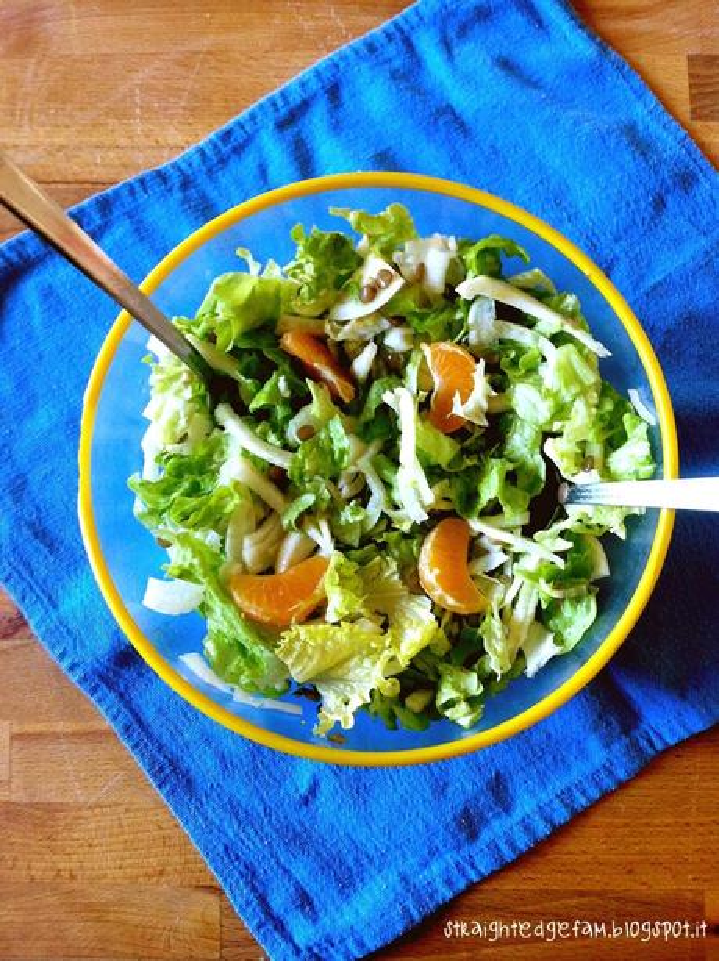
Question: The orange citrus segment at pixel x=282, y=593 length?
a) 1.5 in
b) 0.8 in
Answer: a

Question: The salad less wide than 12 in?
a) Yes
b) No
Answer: a

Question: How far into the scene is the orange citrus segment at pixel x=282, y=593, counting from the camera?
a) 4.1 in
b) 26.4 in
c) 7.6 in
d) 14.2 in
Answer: b

